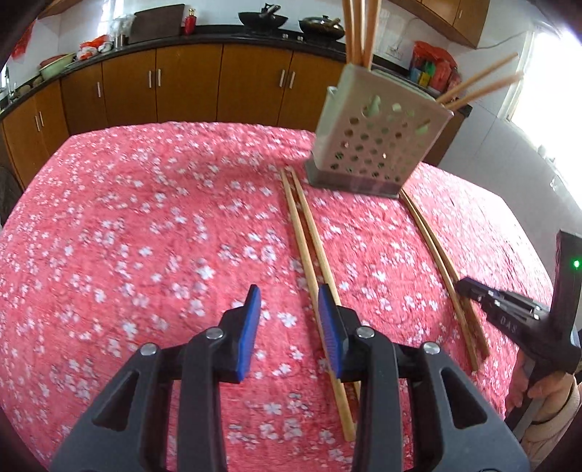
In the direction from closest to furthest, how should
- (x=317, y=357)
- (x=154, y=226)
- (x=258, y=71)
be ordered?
(x=317, y=357) → (x=154, y=226) → (x=258, y=71)

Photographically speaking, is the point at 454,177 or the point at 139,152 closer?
the point at 139,152

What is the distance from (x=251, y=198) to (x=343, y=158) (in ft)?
0.35

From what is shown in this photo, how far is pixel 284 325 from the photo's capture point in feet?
0.48

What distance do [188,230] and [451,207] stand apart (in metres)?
0.40

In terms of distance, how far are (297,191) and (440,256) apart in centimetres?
19.0

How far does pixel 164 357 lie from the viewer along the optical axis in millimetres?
64

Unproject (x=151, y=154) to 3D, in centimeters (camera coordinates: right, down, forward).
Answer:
(-17.7, -10.6, 23.2)

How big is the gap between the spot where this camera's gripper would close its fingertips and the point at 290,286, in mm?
36

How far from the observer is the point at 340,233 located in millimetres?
212

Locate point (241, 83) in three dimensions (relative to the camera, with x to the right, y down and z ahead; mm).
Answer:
(-273, -859, 1014)

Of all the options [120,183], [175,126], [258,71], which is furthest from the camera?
[258,71]

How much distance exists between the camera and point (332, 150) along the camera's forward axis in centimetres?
21.6

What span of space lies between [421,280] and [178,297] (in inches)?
8.60

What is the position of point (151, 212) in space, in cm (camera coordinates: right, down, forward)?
(-12.9, -2.3, 17.8)

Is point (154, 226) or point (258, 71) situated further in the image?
point (258, 71)

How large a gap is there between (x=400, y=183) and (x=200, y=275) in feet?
0.83

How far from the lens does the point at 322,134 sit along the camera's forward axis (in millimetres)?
222

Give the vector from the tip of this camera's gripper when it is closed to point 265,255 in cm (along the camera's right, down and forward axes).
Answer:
(-1.9, -2.0, 4.8)

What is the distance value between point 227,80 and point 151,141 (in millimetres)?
1047

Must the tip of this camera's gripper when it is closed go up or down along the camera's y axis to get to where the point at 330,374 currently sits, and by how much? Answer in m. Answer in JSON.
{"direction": "down", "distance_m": 0.058}

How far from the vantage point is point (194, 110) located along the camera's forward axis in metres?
1.08

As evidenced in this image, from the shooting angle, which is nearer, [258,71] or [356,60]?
[356,60]

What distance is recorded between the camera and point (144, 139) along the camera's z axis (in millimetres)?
251

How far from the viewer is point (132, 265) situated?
0.14 m

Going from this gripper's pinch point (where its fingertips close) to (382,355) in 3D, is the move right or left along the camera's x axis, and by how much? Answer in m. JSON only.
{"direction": "right", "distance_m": 0.031}

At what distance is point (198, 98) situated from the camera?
1.02 m
